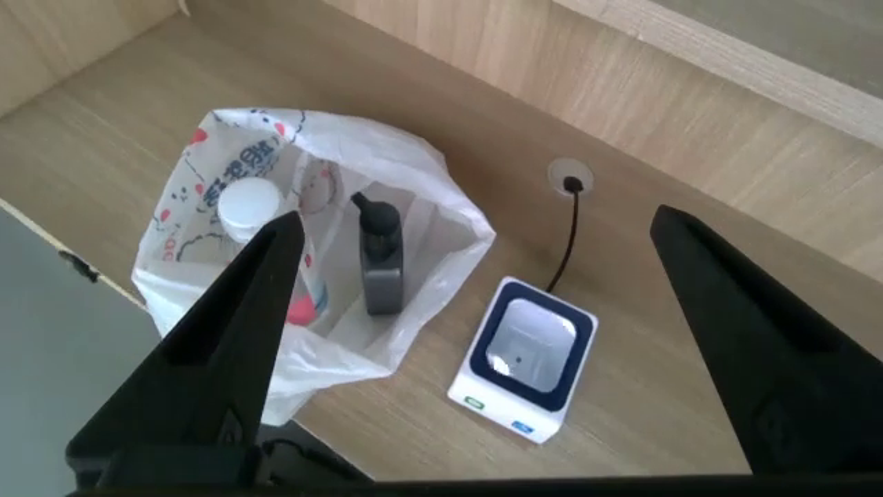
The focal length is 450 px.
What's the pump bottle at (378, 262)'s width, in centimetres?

about 3.4 cm

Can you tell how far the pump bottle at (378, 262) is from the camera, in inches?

about 14.2 in

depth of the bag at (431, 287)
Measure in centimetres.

about 39.8 cm

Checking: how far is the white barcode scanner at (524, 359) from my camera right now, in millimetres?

about 371 mm

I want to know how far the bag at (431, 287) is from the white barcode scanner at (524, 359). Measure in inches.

about 3.9 in

